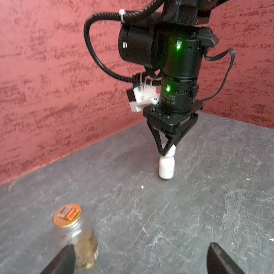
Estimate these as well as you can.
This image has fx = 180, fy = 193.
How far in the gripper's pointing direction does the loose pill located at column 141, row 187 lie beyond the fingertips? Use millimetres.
Looks like 280 mm.
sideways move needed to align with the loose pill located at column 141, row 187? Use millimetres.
Probably 7 mm to the right.
